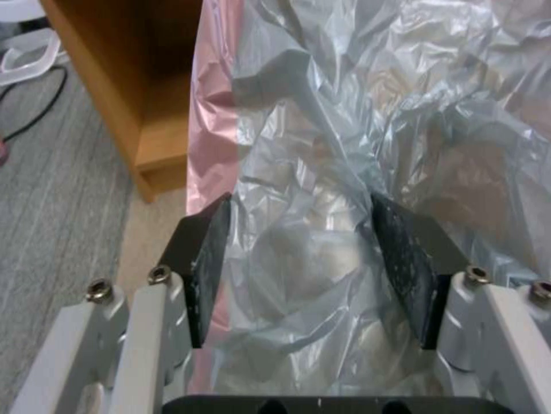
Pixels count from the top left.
Input: distance camera the point at 36,102
Output: around 70.0 centimetres
Input: delta depth the point at 58,153 vs the point at 19,319?
Output: around 18.6 centimetres
Input: Camera-to-point at 159,62 range?
Output: around 59.8 centimetres
Input: Tell me: the point at 182,69 or the point at 134,242, which is nearer the camera?
Output: the point at 134,242
